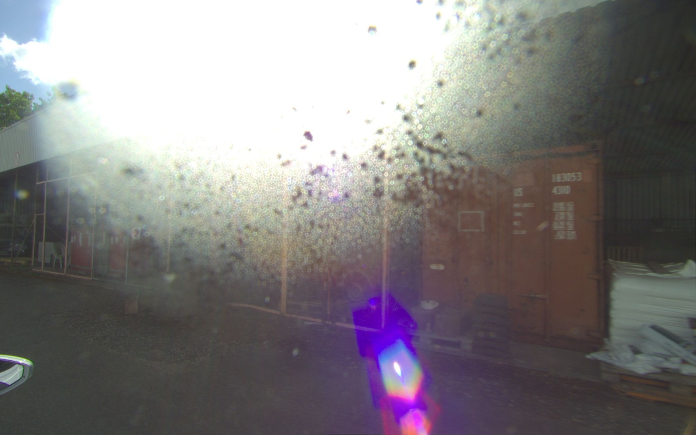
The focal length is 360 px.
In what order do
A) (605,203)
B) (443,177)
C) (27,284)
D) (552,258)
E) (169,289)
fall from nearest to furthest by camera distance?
1. (605,203)
2. (552,258)
3. (443,177)
4. (169,289)
5. (27,284)

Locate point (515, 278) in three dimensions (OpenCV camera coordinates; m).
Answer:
(2.33, 0.73, 4.96)

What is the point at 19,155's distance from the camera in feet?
45.7

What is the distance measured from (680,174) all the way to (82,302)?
66.3ft

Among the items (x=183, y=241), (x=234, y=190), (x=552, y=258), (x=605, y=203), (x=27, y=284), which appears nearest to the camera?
(x=605, y=203)

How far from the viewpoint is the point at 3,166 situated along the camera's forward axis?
1517 cm

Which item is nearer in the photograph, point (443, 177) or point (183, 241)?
point (443, 177)

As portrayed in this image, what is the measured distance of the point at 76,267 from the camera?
11.9m

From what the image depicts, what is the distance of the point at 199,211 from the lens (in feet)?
43.2

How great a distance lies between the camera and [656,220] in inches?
505

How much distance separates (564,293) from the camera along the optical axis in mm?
4638

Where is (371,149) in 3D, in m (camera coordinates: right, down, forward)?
(0.93, -2.91, 14.40)

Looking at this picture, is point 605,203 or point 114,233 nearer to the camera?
point 605,203

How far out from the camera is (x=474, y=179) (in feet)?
17.4

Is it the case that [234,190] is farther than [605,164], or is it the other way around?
[234,190]

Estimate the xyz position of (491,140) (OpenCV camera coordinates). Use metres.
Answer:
(4.61, -2.61, 11.47)

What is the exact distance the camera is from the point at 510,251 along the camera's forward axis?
500 centimetres

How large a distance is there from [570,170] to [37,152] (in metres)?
16.6

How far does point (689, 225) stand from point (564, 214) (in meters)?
14.0

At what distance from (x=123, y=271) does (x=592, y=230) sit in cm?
1175

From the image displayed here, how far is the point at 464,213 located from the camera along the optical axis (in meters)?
5.36

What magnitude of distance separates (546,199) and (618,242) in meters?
7.65

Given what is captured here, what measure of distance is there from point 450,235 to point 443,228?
15 cm
